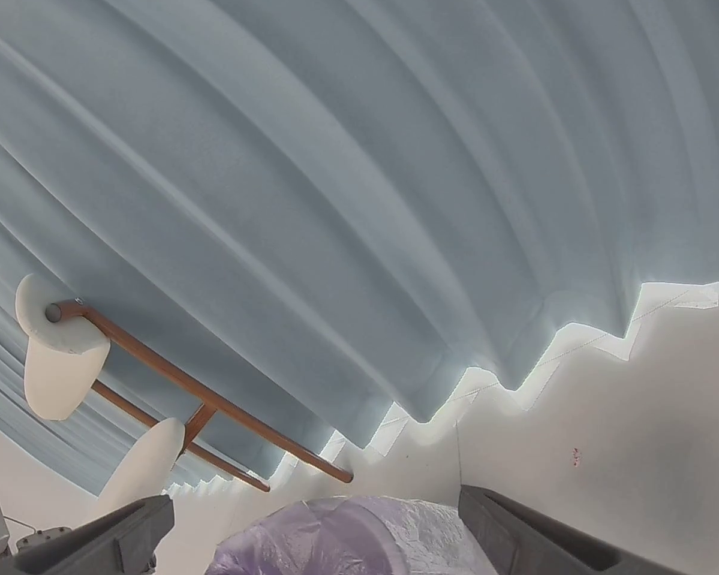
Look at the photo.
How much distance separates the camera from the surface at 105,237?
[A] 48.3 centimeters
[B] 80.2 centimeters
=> [A] 48.3 centimeters
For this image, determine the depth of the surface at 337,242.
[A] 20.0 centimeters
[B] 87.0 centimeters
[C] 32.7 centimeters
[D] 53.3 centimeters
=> [D] 53.3 centimeters
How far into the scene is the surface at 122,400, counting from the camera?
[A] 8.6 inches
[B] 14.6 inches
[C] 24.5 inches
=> [C] 24.5 inches
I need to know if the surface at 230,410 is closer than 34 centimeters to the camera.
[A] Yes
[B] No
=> [B] No
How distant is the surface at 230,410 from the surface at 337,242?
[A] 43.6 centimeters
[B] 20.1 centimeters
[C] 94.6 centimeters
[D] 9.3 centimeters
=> [A] 43.6 centimeters
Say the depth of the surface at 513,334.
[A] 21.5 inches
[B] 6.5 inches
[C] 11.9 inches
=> [A] 21.5 inches
